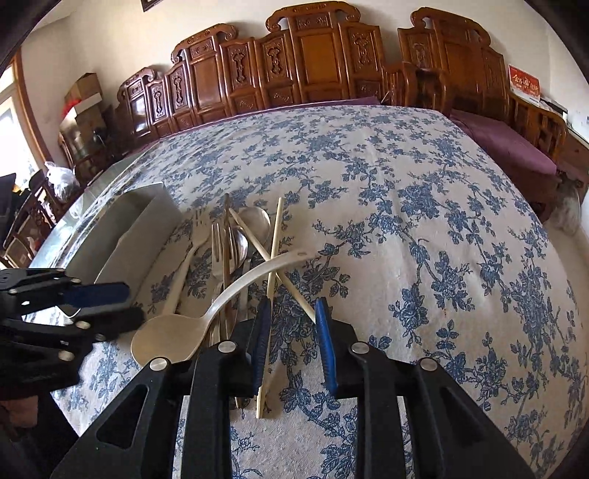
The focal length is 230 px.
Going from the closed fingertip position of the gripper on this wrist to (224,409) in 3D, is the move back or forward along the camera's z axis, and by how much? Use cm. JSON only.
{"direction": "back", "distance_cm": 7.8}

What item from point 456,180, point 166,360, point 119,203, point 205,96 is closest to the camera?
point 166,360

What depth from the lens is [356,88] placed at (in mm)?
937

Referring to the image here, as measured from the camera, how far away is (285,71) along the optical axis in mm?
961

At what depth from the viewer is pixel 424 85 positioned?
22.49 inches

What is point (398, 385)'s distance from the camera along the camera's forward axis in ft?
0.207

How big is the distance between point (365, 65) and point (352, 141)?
37.56 inches

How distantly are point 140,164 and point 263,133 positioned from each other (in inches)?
16.51

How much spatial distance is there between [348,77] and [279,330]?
1.250 metres

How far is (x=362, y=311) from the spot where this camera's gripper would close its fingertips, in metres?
0.056

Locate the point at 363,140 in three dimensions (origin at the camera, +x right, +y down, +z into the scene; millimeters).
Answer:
(120, -186, 345)

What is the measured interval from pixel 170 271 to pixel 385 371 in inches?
8.84

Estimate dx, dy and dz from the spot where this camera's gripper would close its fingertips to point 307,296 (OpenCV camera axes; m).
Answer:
(0.010, 0.000, 0.042)

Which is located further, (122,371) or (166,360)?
(122,371)

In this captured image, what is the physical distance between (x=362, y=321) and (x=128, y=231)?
23.6cm

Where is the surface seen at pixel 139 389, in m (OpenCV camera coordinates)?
(-0.050, 0.046, 0.051)

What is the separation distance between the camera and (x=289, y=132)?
42.7cm

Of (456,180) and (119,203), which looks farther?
(119,203)

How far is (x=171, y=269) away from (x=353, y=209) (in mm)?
205

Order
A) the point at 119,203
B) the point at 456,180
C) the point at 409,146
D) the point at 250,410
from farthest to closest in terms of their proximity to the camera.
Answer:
1. the point at 409,146
2. the point at 119,203
3. the point at 456,180
4. the point at 250,410

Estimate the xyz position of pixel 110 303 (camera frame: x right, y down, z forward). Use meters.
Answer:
(-0.143, 0.043, 0.132)

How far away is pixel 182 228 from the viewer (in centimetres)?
26.5

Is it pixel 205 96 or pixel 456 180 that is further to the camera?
pixel 205 96

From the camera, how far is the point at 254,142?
1.377ft

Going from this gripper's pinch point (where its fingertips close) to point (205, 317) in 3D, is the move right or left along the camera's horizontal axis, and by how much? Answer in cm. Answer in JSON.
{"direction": "left", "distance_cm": 6.9}

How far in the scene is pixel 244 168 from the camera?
34.1cm

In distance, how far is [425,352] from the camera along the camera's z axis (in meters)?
0.123
